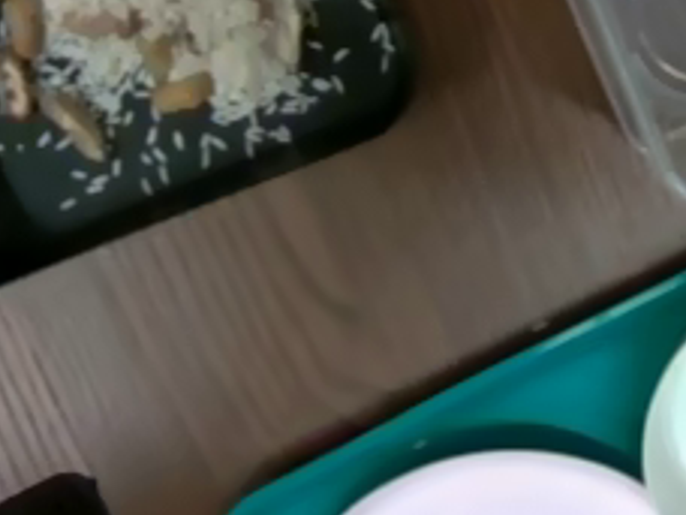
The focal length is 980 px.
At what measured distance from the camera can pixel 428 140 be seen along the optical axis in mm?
375

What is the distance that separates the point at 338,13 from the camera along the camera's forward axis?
14.46 inches

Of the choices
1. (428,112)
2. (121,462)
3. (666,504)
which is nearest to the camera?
(666,504)

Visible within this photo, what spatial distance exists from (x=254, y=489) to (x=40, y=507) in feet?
1.053

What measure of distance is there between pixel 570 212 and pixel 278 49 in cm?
12.5

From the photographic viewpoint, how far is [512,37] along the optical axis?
0.363 metres

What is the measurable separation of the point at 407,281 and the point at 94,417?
0.130m

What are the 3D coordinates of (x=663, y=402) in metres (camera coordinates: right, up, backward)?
(0.114, -0.053, -0.340)

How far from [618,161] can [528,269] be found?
5.5cm

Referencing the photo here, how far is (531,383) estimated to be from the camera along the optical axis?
0.382 m

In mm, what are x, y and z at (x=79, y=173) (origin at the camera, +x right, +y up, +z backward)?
(-94, 32, -393)

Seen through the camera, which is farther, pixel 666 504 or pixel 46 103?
pixel 46 103

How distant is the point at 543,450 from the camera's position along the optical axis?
0.387m

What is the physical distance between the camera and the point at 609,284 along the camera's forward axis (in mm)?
375

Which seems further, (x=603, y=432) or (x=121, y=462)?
(x=121, y=462)

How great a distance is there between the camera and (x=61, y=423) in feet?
1.357

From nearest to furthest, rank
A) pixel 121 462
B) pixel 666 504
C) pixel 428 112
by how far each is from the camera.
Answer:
pixel 666 504
pixel 428 112
pixel 121 462

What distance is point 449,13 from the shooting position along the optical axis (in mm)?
365

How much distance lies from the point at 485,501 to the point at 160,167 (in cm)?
17.8

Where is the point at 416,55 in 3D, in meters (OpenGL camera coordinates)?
(0.028, 0.076, -0.369)

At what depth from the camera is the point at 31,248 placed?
1.316 ft
